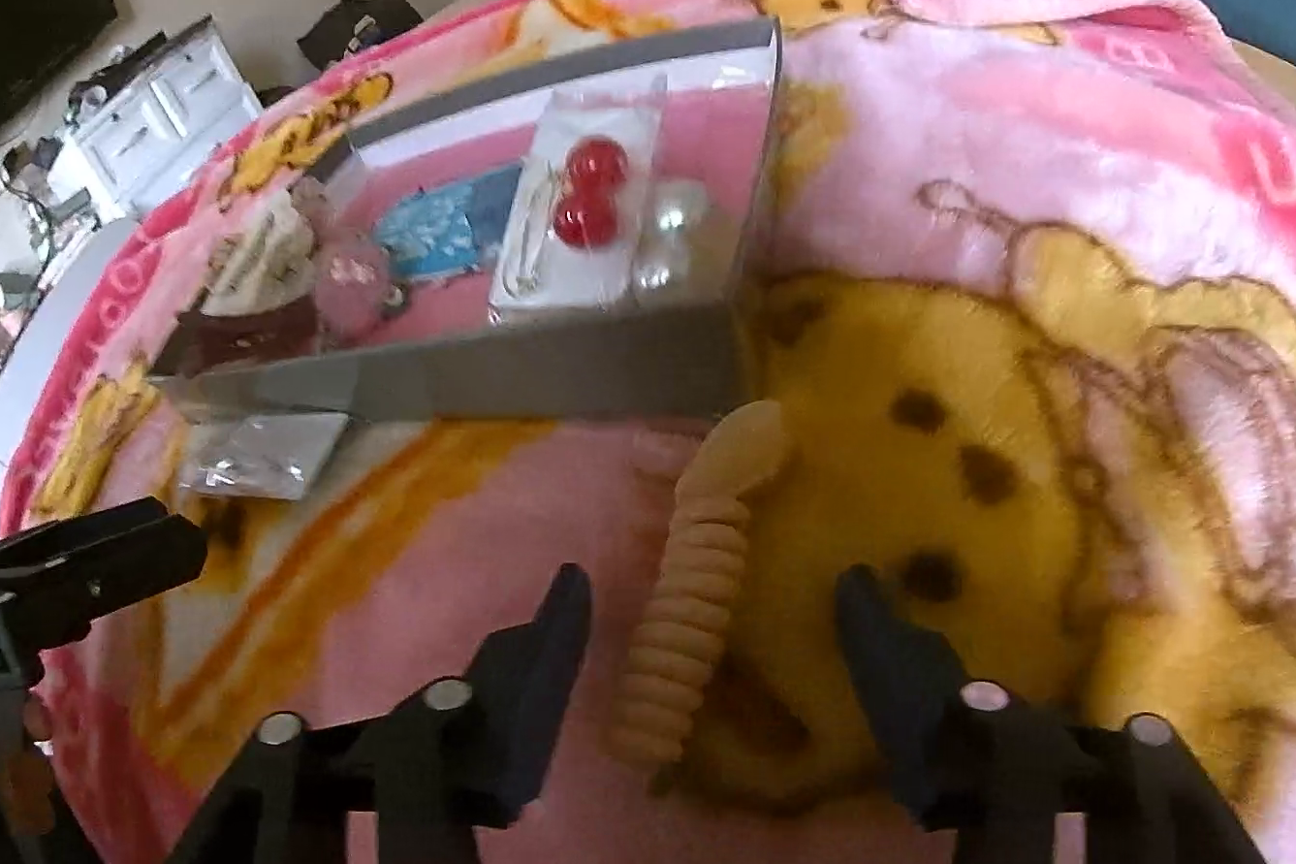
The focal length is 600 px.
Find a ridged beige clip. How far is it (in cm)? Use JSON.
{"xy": [692, 621], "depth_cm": 11.2}
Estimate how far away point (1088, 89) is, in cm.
19.1
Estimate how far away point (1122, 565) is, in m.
0.100
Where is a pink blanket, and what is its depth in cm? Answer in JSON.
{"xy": [1060, 116], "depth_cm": 19.5}
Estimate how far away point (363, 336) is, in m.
0.209
